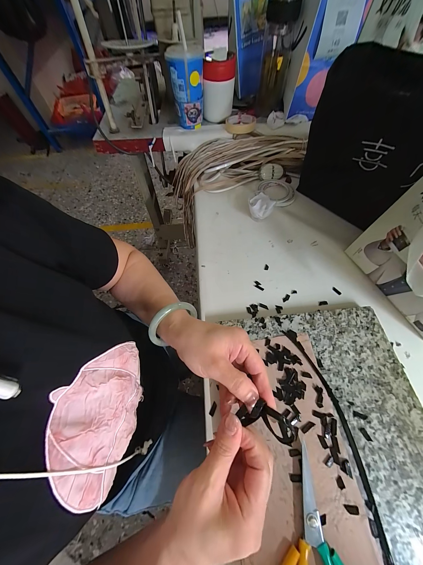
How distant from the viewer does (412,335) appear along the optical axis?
35.8 centimetres

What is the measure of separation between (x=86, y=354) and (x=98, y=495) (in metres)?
0.12

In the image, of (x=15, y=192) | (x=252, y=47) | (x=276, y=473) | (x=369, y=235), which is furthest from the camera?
(x=252, y=47)

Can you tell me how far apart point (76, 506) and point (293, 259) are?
0.46m

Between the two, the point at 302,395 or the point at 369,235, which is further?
the point at 369,235

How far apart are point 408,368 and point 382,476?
0.17m

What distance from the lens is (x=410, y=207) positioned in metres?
0.28

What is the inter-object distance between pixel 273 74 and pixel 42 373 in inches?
29.83

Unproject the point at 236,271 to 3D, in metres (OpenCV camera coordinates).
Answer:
(0.052, -0.023, 0.438)

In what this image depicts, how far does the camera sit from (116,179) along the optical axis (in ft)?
5.98

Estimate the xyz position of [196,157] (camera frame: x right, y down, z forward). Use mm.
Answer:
(-44, -356, 589)

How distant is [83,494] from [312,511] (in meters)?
0.25

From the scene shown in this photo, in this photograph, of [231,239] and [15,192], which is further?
[231,239]

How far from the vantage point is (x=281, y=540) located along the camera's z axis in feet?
0.77

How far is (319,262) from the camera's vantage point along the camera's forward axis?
44.1 centimetres

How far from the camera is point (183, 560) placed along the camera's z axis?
0.16 m

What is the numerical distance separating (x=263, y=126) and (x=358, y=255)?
0.45 m

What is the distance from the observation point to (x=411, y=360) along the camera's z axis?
1.115 ft

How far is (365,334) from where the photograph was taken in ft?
1.12

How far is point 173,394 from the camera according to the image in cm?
41.3

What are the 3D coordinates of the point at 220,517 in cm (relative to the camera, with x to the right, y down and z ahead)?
(0.7, 18.4, 16.1)

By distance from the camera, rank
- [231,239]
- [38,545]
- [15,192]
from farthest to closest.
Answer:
[231,239]
[15,192]
[38,545]

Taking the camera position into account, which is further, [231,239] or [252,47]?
[252,47]
